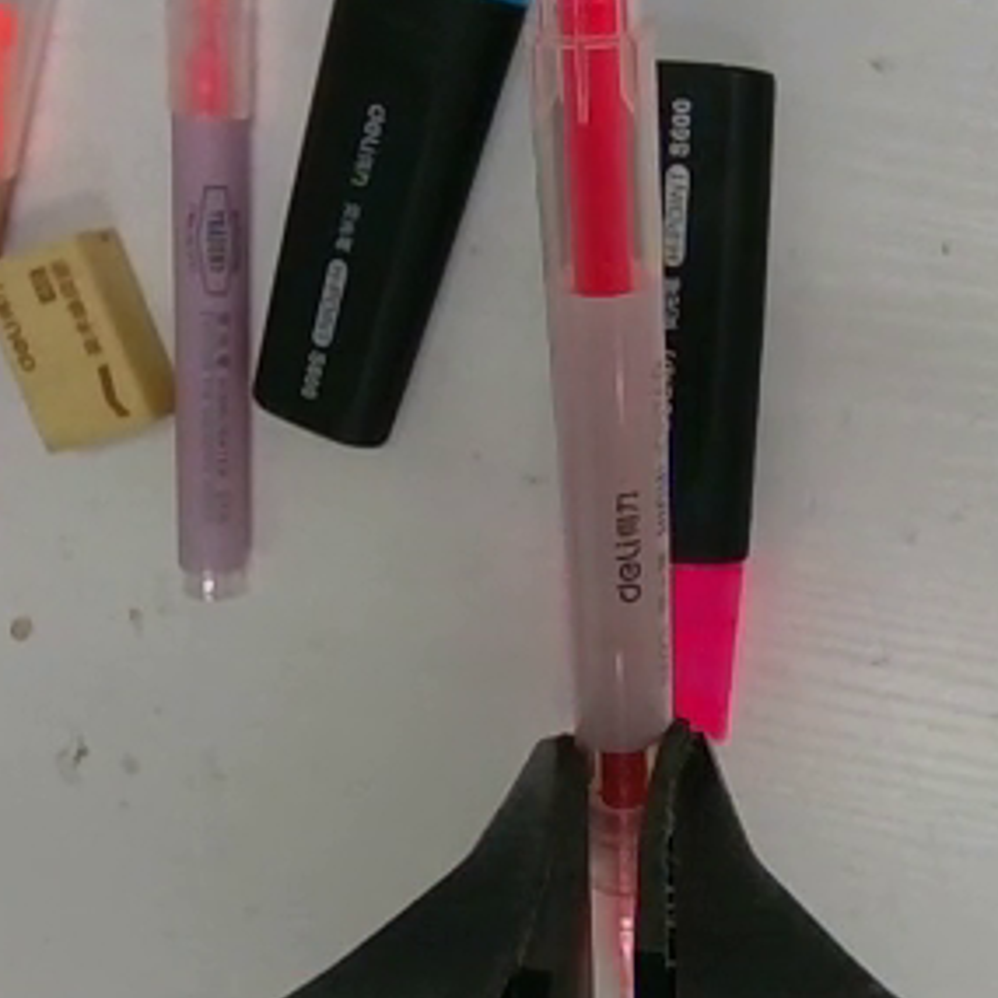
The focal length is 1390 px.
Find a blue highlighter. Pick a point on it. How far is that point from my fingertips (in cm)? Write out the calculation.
Where the fingertips would meet: pixel (634, 767), depth: about 14.9 cm
Blue highlighter: pixel (432, 1), depth: about 19.3 cm
Ahead = object depth - fingertip depth = 19.3 - 14.9 = 4.4 cm
Right of the fingertips: about -3.0 cm
Down from the fingertips: about -10.1 cm
Straight-line distance = sqrt(ahead^2 + right^2 + down^2) = sqrt(4.4^2 + (-3.0)^2 + (-10.1)^2) = 11.4 cm
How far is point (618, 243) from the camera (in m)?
0.113
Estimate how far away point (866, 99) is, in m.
0.200
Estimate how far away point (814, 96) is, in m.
0.202
